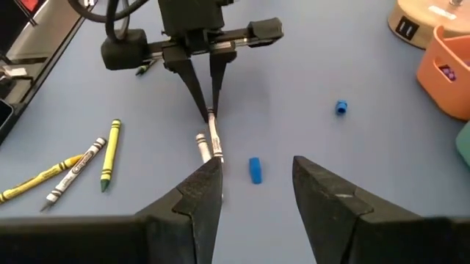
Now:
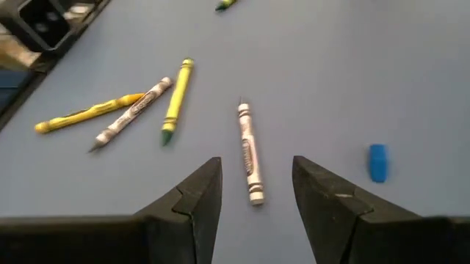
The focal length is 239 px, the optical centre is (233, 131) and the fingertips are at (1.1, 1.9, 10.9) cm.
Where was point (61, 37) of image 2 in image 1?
[3, 121]
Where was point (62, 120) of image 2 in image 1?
[13, 191]
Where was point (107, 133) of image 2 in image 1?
[55, 192]
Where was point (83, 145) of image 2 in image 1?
[34, 207]
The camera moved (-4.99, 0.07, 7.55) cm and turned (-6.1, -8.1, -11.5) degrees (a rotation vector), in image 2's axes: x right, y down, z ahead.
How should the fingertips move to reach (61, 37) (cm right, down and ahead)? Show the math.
Match in image 1: (3, 121)
Lens distortion: small
With the camera's turn undone = (3, 121) rotated by (6.1, 8.1, 11.5) degrees = (65, 60)
Parallax in y = 60 - 37 = 23 px
Pixels from centre = 60 - 131 = -71 px
Depth = (focal length * move down - pixels from centre * move ahead) / parallax = (239 * 0.07 - (-71) * 7.55) / 23 = (16.73 - (-536.05)) / 23 = 552.78 / 23 = 24.0 cm
Right of the camera ~ -17.5 cm
Down from the camera ~ -9.5 cm
From the fingertips = (right, down, depth) - fingertips = (-17.5, -9.5, 24.0) - (1.1, 1.9, 10.9) = (-18.6, -11.4, 13.1) cm
Between the fingers? no
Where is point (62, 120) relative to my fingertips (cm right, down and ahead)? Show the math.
Match in image 1: (13, 191)
Lens distortion: small
With the camera's turn undone = (13, 191) rotated by (6.1, 8.1, 11.5) degrees = (66, 123)
Parallax in x = 66 - 62 = 4 px, too small to triangulate
Depth ~ 20.0 cm
Right of the camera ~ -14.5 cm
Down from the camera ~ -0.9 cm
From the fingertips = (right, down, depth) - fingertips = (-14.5, -0.9, 20.0) - (1.1, 1.9, 10.9) = (-15.6, -2.8, 9.1) cm
Between the fingers? no
